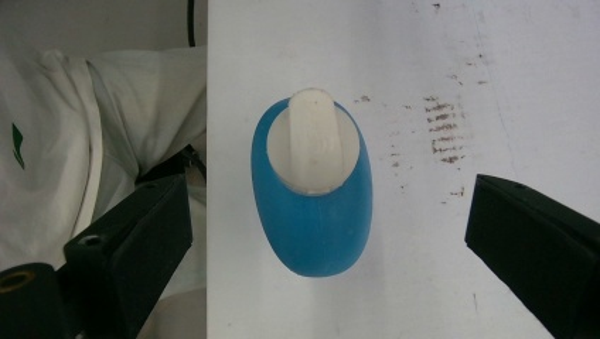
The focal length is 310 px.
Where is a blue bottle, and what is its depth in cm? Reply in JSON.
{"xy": [312, 167], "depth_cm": 10.2}
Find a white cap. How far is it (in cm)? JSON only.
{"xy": [313, 144], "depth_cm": 10.0}
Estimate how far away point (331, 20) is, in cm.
33.9
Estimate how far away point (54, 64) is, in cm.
43.1
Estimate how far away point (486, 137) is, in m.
0.307
